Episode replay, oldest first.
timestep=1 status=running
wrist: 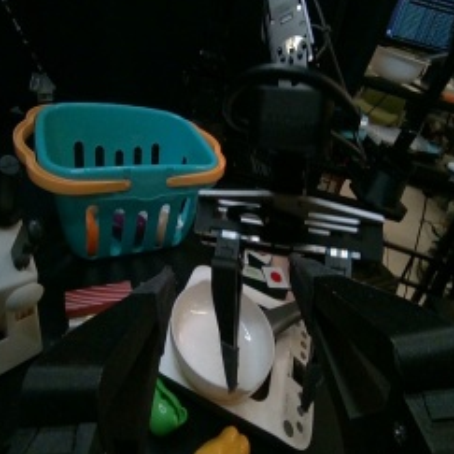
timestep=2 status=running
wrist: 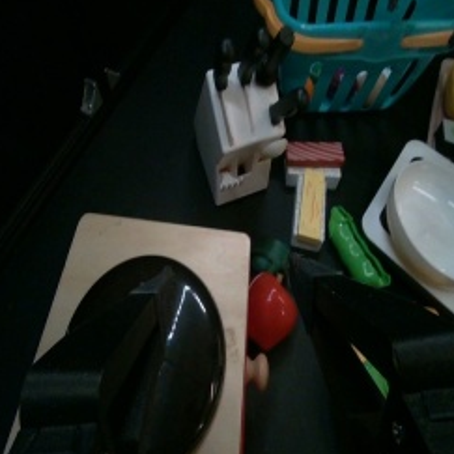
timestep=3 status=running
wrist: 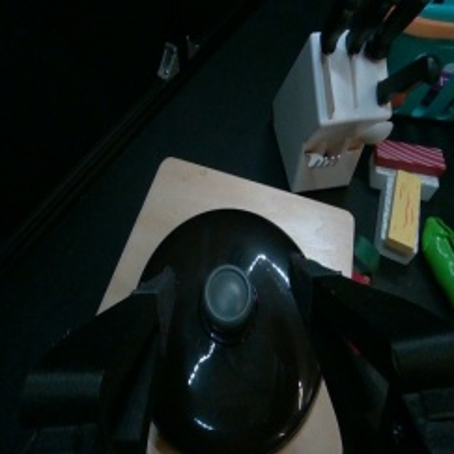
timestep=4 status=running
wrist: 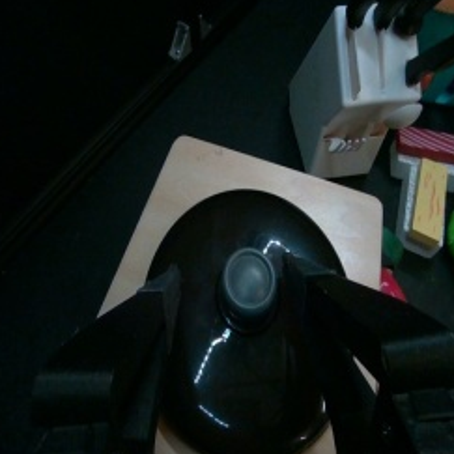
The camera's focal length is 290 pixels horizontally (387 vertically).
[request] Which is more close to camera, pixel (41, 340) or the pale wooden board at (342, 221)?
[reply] Pixel (41, 340) and the pale wooden board at (342, 221) differ in depth, and the closer of them is the pale wooden board at (342, 221).
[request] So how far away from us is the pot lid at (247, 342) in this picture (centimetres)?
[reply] Looking through the camera, the pot lid at (247, 342) is about 13.0 centimeters away.
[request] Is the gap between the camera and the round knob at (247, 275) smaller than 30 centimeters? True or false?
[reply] True.
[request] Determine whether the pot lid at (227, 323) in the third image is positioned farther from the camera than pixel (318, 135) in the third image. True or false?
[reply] False.
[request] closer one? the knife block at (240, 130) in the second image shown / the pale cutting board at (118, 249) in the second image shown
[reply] When the knife block at (240, 130) in the second image shown and the pale cutting board at (118, 249) in the second image shown are compared by distance to the camera, the closer is the pale cutting board.
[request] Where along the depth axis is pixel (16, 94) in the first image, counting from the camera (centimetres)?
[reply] Seen from the camera, pixel (16, 94) in the first image lies at a depth of 65.1 centimeters.
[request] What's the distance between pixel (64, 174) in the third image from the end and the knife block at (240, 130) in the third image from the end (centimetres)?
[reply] Pixel (64, 174) in the third image from the end and the knife block at (240, 130) in the third image from the end are 24.7 centimeters apart.
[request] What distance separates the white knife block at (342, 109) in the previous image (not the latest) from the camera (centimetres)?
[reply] Measured from the camera, the white knife block at (342, 109) in the previous image (not the latest) is 24.1 centimeters away.
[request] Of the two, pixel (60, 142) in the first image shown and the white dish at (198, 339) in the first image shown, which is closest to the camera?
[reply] In the comparison between pixel (60, 142) in the first image shown and the white dish at (198, 339) in the first image shown, the closer to the camera is the white dish at (198, 339) in the first image shown.
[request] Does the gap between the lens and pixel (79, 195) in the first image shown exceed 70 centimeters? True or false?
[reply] False.
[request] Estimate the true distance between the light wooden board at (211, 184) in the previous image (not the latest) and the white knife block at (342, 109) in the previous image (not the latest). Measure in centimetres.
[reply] The light wooden board at (211, 184) in the previous image (not the latest) and the white knife block at (342, 109) in the previous image (not the latest) sit about 12.3 centimeters from each other.
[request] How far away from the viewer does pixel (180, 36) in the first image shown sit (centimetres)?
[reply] The camera depth at pixel (180, 36) in the first image shown is 64.6 centimeters.
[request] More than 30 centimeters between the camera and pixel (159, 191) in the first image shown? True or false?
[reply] True.
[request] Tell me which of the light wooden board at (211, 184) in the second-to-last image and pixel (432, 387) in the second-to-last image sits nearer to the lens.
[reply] Between the light wooden board at (211, 184) in the second-to-last image and pixel (432, 387) in the second-to-last image, the one closer to the camera is pixel (432, 387) in the second-to-last image.
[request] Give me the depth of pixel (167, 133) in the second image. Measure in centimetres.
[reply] Pixel (167, 133) in the second image appears at a camera distance of 40.4 centimeters.
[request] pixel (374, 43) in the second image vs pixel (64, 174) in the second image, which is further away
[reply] Of the two, pixel (374, 43) in the second image and pixel (64, 174) in the second image, the farther is pixel (64, 174) in the second image.
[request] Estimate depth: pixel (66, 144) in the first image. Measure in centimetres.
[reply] Measured from the camera, pixel (66, 144) in the first image is 42.6 centimeters away.
